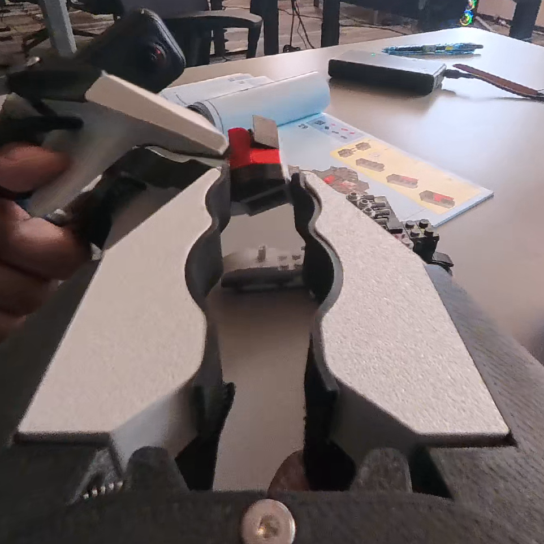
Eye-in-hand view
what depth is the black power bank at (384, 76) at About 50.5 cm
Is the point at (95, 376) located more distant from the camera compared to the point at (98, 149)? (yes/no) No
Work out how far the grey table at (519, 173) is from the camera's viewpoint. About 35.9 cm
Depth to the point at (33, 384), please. About 7.2 cm
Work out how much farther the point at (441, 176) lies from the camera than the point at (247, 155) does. About 21.1 cm
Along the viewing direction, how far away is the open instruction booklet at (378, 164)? About 37.1 cm
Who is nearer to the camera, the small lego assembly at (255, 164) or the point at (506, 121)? The small lego assembly at (255, 164)
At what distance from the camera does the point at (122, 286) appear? About 8.9 cm
